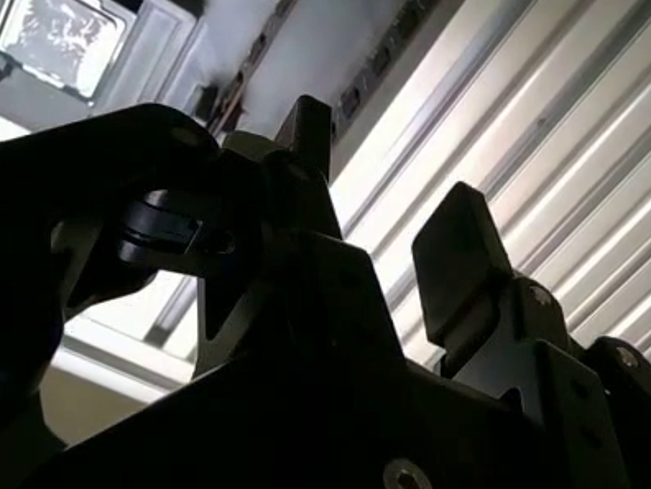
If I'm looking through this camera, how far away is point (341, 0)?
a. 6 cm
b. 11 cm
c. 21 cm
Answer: c
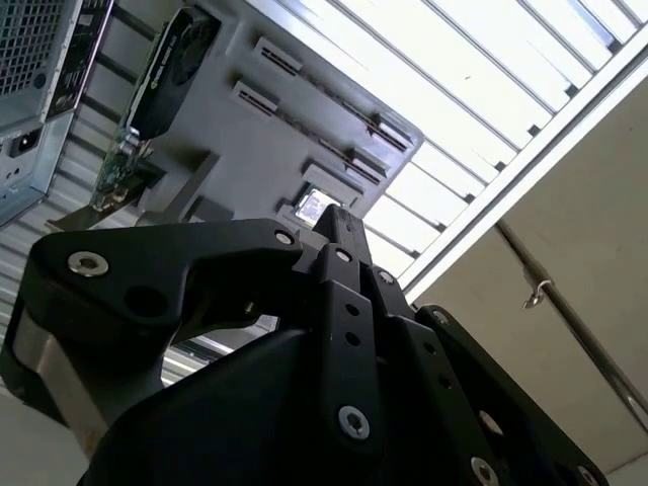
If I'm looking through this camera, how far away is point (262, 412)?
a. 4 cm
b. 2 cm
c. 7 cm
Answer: c
